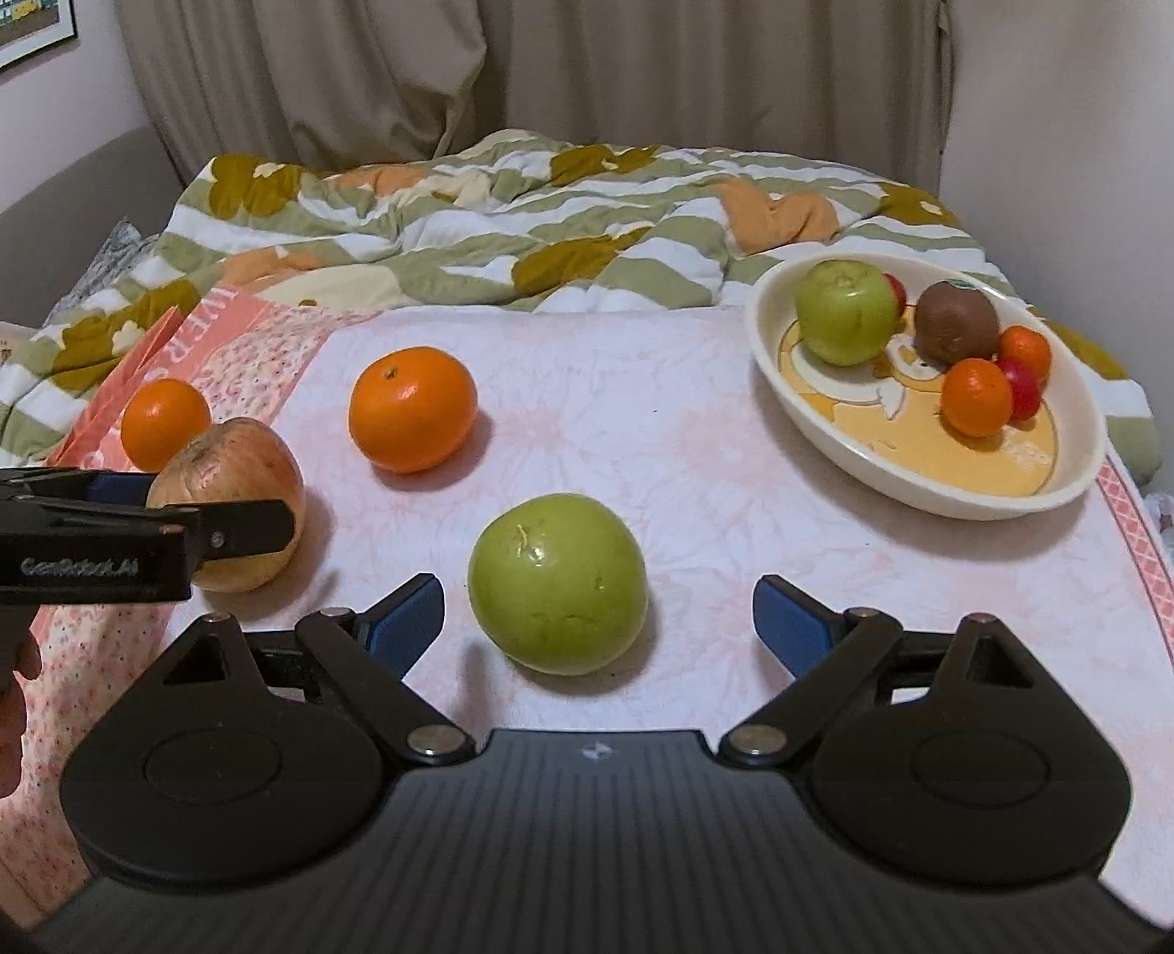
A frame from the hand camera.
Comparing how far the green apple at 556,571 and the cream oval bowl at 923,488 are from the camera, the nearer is the green apple.
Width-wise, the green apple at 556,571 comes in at 5.2 cm.
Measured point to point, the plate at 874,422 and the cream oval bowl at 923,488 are 6.9 cm apart.
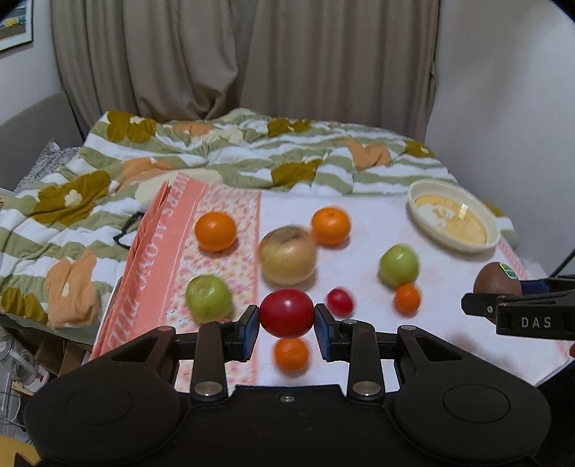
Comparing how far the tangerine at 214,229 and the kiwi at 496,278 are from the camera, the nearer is the kiwi.
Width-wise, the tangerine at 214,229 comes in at 5.6 cm.
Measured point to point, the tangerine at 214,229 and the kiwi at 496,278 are 32.3 cm apart.
